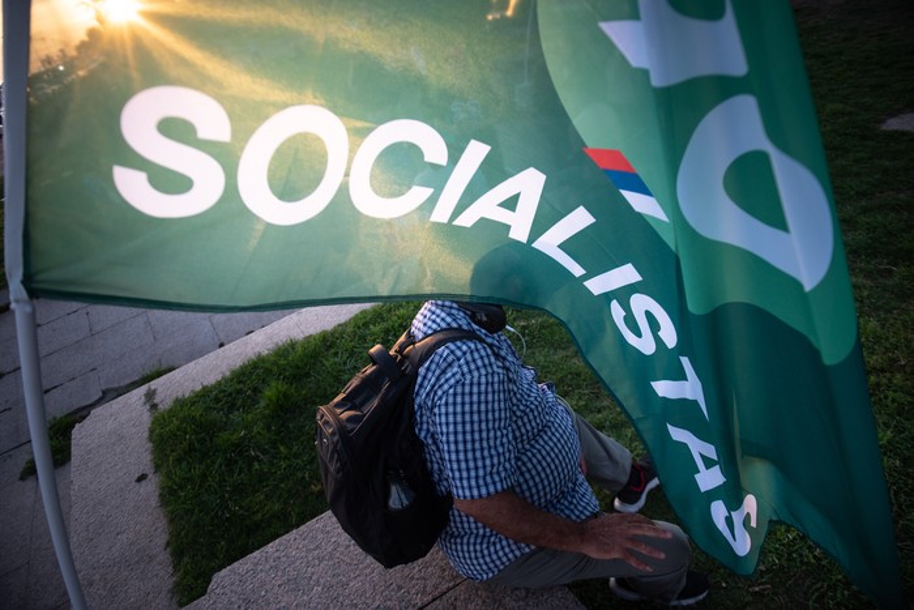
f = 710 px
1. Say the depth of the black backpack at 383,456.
1.49 m.
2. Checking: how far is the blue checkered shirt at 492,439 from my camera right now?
1.39 m.
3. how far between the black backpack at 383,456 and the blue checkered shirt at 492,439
0.25 m.
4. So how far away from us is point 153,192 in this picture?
1.00 m.
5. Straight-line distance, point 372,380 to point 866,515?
0.94 m.
